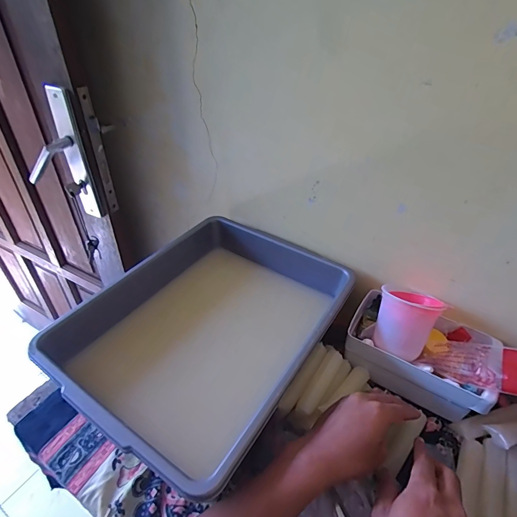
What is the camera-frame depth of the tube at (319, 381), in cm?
47.3
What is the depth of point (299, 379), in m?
0.463
